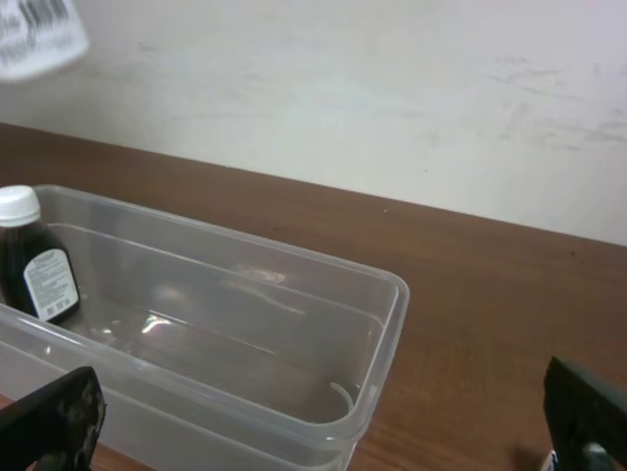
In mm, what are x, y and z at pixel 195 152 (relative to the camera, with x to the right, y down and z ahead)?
(-206, -144, 732)

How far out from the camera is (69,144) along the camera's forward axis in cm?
77.0

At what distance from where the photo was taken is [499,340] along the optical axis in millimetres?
381

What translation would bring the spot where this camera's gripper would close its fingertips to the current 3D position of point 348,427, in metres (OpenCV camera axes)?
(0.016, 0.045, 0.081)

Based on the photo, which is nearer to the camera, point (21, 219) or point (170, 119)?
point (21, 219)

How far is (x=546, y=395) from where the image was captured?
0.295 ft

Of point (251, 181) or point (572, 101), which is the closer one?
point (572, 101)

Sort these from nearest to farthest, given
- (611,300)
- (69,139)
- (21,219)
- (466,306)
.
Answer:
(21,219) → (466,306) → (611,300) → (69,139)

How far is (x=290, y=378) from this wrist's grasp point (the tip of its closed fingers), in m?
0.236

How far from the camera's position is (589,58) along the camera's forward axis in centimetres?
47.7

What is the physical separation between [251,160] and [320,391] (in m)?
0.468

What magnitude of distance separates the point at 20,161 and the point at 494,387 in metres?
0.754

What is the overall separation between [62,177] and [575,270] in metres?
0.714

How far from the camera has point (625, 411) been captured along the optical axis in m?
0.070

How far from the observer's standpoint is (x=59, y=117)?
0.807 metres

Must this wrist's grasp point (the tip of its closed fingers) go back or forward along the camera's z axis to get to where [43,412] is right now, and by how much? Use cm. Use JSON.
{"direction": "back", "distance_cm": 2.4}

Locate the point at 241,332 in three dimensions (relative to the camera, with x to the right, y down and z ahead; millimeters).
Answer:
(-59, 79, 345)

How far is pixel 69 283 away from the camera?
1.129 ft

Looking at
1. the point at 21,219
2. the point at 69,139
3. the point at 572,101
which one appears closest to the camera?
the point at 21,219

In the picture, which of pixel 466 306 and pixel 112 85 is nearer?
pixel 466 306

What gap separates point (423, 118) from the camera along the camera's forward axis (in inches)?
22.52

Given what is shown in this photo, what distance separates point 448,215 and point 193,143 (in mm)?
435

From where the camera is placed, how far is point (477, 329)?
1.290 ft

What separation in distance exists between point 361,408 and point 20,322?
18.4 centimetres

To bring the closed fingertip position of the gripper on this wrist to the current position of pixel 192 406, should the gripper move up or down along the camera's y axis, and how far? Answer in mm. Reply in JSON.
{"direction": "down", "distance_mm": 44}

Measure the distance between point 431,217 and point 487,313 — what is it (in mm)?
206

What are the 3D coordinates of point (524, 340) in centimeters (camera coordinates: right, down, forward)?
(19.0, 9.5, 38.3)
